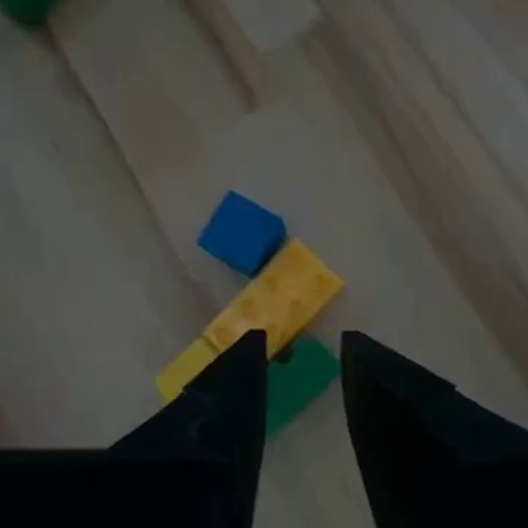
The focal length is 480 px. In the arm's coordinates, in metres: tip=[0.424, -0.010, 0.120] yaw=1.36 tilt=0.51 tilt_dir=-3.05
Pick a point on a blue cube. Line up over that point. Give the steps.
Blue cube: pixel (239, 232)
Where the gripper would land: (326, 338)
Offset right in the picture ≈ -0.039 m
Offset up in the picture ≈ 0.048 m
Picture right, in the arm's axes = (cos(yaw), sin(yaw)) = (cos(1.36), sin(1.36)) = (0.209, 0.978)
Picture up, in the arm's axes = (-sin(yaw), cos(yaw)) = (-0.978, 0.209)
Move = offset right × picture right + offset up × picture up = -0.039 × (0.209, 0.978) + 0.048 × (-0.978, 0.209) = (-0.055, -0.028) m
Goal = tip + move = (0.424, -0.010) + (-0.055, -0.028) = (0.369, -0.038) m
Distance to move = √((-0.055)² + (-0.028)²) = 0.062 m
Lined up before the move (within 0.02 m)? 0.062 ≥ 0.02, so no
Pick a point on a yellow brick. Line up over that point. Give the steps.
Yellow brick: pixel (266, 307)
Where the gripper would land: (326, 338)
Offset right in the picture ≈ -0.027 m
Offset up in the picture ≈ 0.014 m
Picture right, in the arm's axes = (cos(yaw), sin(yaw)) = (cos(1.36), sin(1.36)) = (0.209, 0.978)
Picture up, in the arm's axes = (-sin(yaw), cos(yaw)) = (-0.978, 0.209)
Move = offset right × picture right + offset up × picture up = -0.027 × (0.209, 0.978) + 0.014 × (-0.978, 0.209) = (-0.019, -0.023) m
Goal = tip + move = (0.424, -0.010) + (-0.019, -0.023) = (0.405, -0.033) m
Distance to move = √((-0.019)² + (-0.023)²) = 0.030 m
Lined up before the move (within 0.02 m)? 0.030 ≥ 0.02, so no
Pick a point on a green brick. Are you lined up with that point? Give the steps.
Green brick: pixel (297, 377)
Where the gripper would land: (326, 338)
Offset right in the picture ≈ -0.013 m
Offset up in the picture ≈ -0.017 m
Picture right, in the arm's axes = (cos(yaw), sin(yaw)) = (cos(1.36), sin(1.36)) = (0.209, 0.978)
Picture up, in the arm's axes = (-sin(yaw), cos(yaw)) = (-0.978, 0.209)
Move = offset right × picture right + offset up × picture up = -0.013 × (0.209, 0.978) + (-0.017) × (-0.978, 0.209) = (0.014, -0.016) m
Goal = tip + move = (0.424, -0.010) + (0.014, -0.016) = (0.438, -0.026) m
Distance to move = √(0.014² + (-0.016)²) = 0.021 m
Lined up (within 0.02 m)? 0.021 ≥ 0.02, so no
